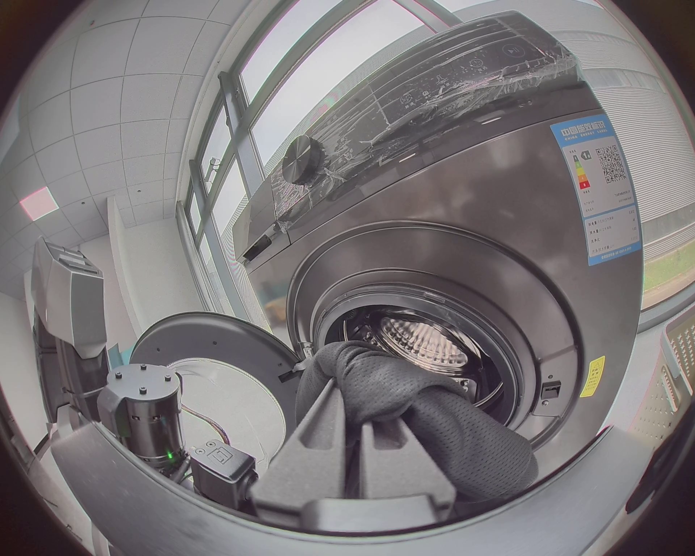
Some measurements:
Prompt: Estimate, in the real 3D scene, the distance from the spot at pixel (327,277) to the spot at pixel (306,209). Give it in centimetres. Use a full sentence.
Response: As the crow flies, the spot at pixel (327,277) to the spot at pixel (306,209) is 9.4 centimeters.

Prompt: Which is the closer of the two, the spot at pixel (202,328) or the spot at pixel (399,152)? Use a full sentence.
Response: Of the two, the spot at pixel (202,328) and the spot at pixel (399,152), the one nearest the camera is the spot at pixel (399,152).

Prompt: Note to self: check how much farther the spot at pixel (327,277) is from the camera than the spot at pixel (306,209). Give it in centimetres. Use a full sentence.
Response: Compared with the spot at pixel (306,209), the spot at pixel (327,277) is farther from the lens by 3.4 centimeters.

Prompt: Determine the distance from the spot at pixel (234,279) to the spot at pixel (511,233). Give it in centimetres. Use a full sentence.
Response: The spot at pixel (511,233) lies at a distance from the spot at pixel (234,279) of about 270.0 centimeters.

